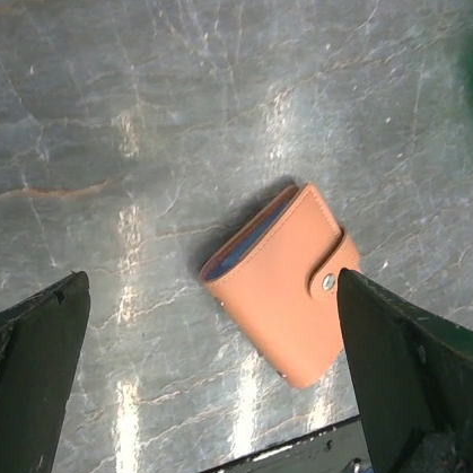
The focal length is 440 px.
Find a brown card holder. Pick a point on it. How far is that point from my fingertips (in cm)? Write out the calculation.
Where the fingertips would meet: at (211, 284), depth: about 14.9 cm
Brown card holder: at (277, 291), depth: about 23.1 cm
Forward = object depth - fingertip depth = 23.1 - 14.9 = 8.2 cm
Right of the fingertips: about 3.3 cm
Down from the fingertips: about 1.5 cm
Straight-line distance = sqrt(forward^2 + right^2 + down^2) = sqrt(8.2^2 + 3.3^2 + 1.5^2) = 9.0 cm
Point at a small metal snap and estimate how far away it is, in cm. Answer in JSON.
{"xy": [327, 286], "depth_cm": 24.6}
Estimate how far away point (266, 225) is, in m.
0.22
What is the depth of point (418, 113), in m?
0.27
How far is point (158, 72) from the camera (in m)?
0.19
